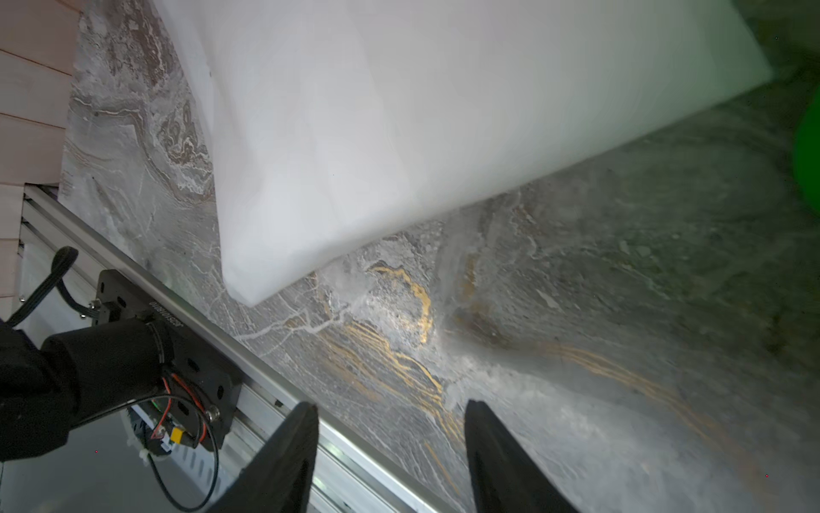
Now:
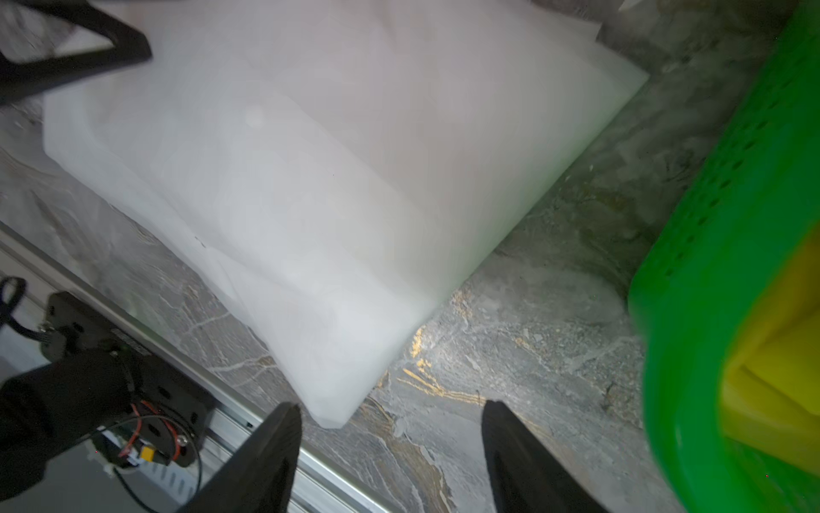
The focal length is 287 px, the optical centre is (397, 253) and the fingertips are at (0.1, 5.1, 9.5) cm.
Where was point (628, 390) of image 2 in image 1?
[814, 318]
